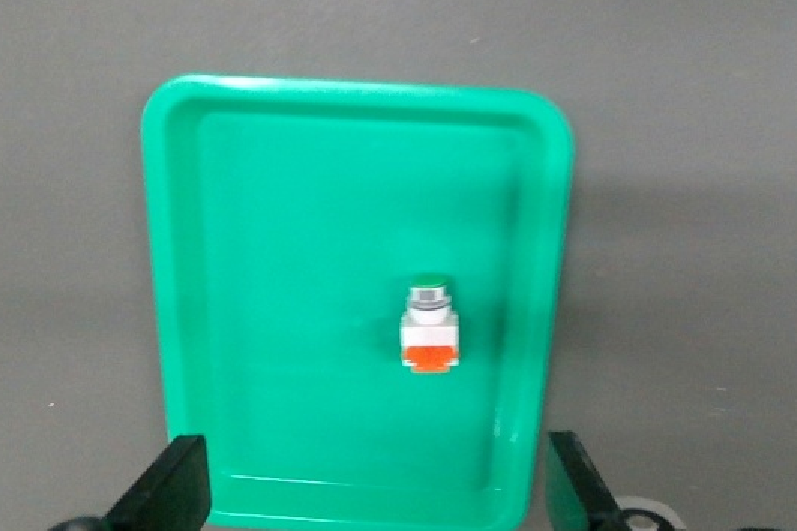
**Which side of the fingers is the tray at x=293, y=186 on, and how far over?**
7.2 cm left

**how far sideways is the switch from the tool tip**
2.0 cm right

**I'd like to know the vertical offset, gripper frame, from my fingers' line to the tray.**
8.6 cm up

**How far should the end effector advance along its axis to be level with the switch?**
Roughly 21.8 cm

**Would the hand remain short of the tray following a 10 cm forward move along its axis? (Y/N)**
Y

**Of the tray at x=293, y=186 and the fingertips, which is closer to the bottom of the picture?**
The fingertips

